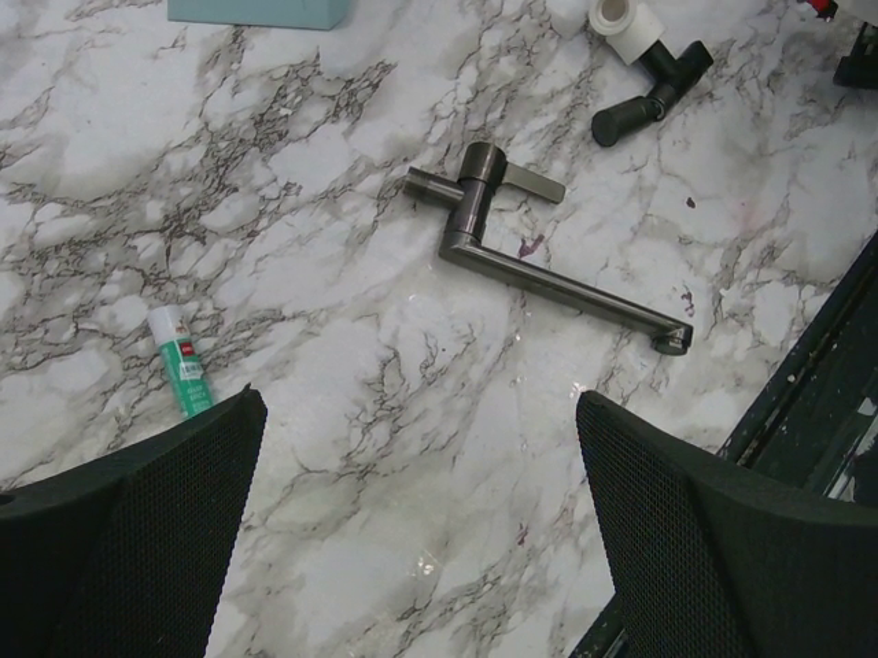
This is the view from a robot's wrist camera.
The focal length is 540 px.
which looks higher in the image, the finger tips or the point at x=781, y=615 the finger tips
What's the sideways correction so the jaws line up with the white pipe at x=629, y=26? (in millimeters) right: 148 millimeters
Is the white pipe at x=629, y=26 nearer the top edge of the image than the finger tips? yes
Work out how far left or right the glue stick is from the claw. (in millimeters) left: 157 millimeters
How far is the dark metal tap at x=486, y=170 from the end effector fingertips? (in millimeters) 258 millimeters
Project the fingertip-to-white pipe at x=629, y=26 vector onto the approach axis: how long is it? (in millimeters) 360 millimeters
